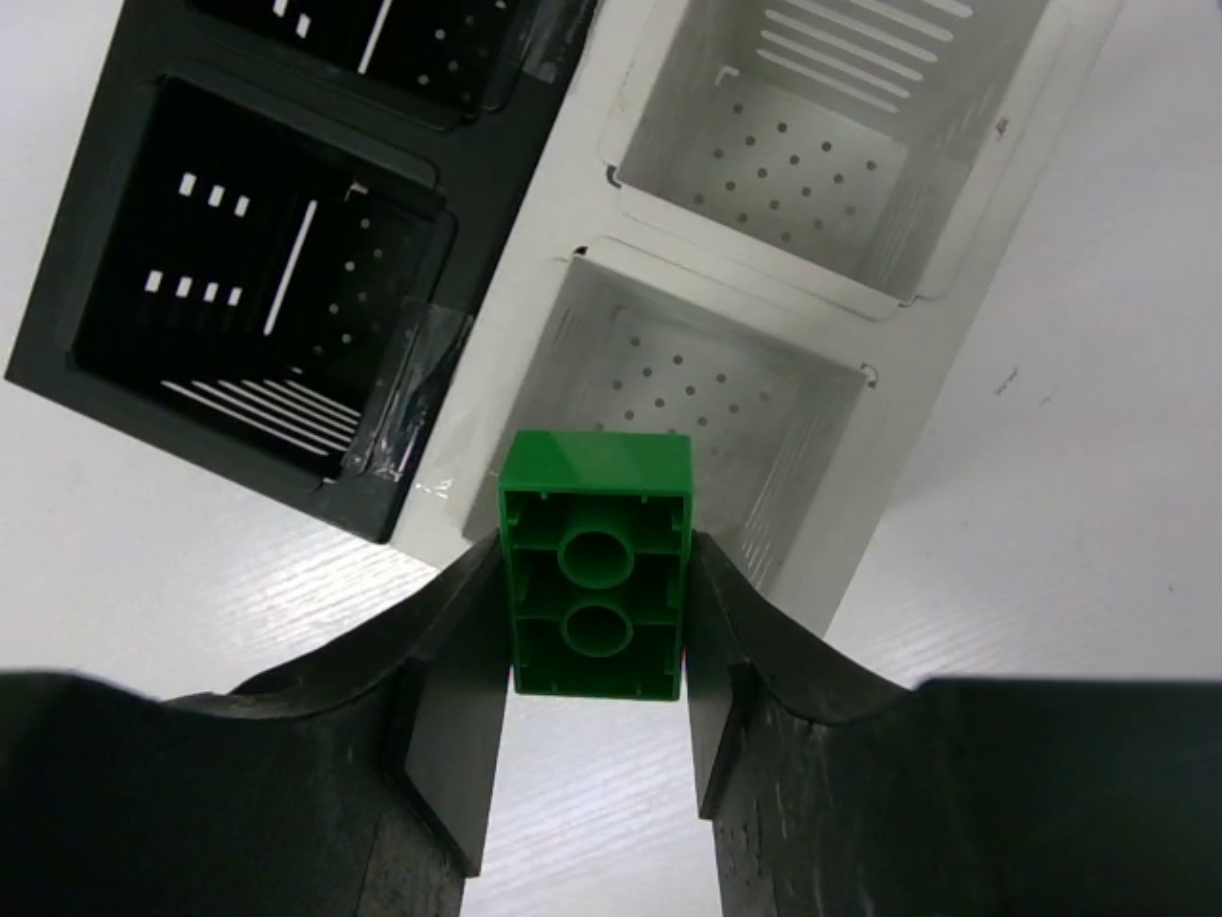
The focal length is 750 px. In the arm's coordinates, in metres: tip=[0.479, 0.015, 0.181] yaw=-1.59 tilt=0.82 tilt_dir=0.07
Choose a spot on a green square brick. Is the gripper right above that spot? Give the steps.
Green square brick: at (596, 505)
Spot straight below the gripper: (598, 549)
Offset right in the image ≈ 0.002 m
Offset up in the image ≈ 0.012 m
Image right, in the arm's axes = (cos(yaw), sin(yaw)) = (cos(-1.59), sin(-1.59)) = (-0.019, -1.000)
Image up, in the arm's axes = (-sin(yaw), cos(yaw)) = (1.000, -0.019)
Move = offset right * image right + offset up * image up = 0.002 * (-0.019, -1.000) + 0.012 * (1.000, -0.019) = (0.012, -0.002) m
Goal = tip + move = (0.479, 0.015) + (0.012, -0.002) = (0.491, 0.013) m
Length of the move = sqrt(0.012^2 + (-0.002)^2) = 0.012 m
Lined up (within 0.02 m)? 0.012 < 0.02, so yes
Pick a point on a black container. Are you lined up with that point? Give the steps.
Black container: at (302, 172)
Spot straight below the gripper: (598, 549)
Offset right in the image ≈ -0.113 m
Offset up in the image ≈ 0.107 m
Image right, in the arm's axes = (cos(yaw), sin(yaw)) = (cos(-1.59), sin(-1.59)) = (-0.019, -1.000)
Image up, in the arm's axes = (-sin(yaw), cos(yaw)) = (1.000, -0.019)
Move = offset right * image right + offset up * image up = -0.113 * (-0.019, -1.000) + 0.107 * (1.000, -0.019) = (0.109, 0.111) m
Goal = tip + move = (0.479, 0.015) + (0.109, 0.111) = (0.588, 0.126) m
Length of the move = sqrt(0.109^2 + 0.111^2) = 0.156 m
Lined up (within 0.02 m)? 0.156 >= 0.02, so no
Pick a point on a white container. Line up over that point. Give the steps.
White container: at (833, 297)
Spot straight below the gripper: (598, 549)
Offset right in the image ≈ 0.049 m
Offset up in the image ≈ 0.054 m
Image right, in the arm's axes = (cos(yaw), sin(yaw)) = (cos(-1.59), sin(-1.59)) = (-0.019, -1.000)
Image up, in the arm's axes = (-sin(yaw), cos(yaw)) = (1.000, -0.019)
Move = offset right * image right + offset up * image up = 0.049 * (-0.019, -1.000) + 0.054 * (1.000, -0.019) = (0.053, -0.050) m
Goal = tip + move = (0.479, 0.015) + (0.053, -0.050) = (0.532, -0.035) m
Length of the move = sqrt(0.053^2 + (-0.050)^2) = 0.073 m
Lined up before moving (within 0.02 m)? 0.073 >= 0.02, so no
